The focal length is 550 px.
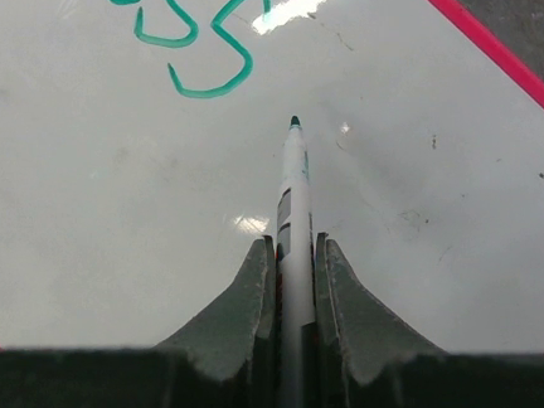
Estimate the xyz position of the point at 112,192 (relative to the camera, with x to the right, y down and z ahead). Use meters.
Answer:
(-0.071, -0.006, 0.248)

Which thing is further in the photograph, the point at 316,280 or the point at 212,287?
the point at 212,287

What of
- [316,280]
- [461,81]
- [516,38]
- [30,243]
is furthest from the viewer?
[516,38]

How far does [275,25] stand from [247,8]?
0.039ft

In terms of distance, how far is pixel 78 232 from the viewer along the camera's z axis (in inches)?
10.43

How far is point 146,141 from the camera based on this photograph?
0.231 metres

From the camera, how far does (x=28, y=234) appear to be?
0.276 metres

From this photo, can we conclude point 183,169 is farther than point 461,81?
Yes

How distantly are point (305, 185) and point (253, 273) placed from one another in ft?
0.169

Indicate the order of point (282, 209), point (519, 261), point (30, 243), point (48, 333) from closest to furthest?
point (282, 209) < point (519, 261) < point (30, 243) < point (48, 333)

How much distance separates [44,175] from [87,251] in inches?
1.61

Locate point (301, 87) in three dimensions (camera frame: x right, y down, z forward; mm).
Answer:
(11, -43, 201)

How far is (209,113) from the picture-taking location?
21.7cm

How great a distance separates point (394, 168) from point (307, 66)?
1.96 inches

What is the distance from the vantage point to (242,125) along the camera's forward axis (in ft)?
0.703

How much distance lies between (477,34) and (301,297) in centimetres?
12.5

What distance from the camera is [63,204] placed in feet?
0.854

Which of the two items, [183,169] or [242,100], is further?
[183,169]

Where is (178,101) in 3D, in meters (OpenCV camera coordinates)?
(-0.037, -0.041, 0.219)

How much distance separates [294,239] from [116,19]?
13.2cm

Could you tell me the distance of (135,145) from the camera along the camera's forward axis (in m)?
0.234

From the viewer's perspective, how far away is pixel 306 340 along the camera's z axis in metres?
0.090

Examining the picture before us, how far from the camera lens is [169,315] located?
27.0cm
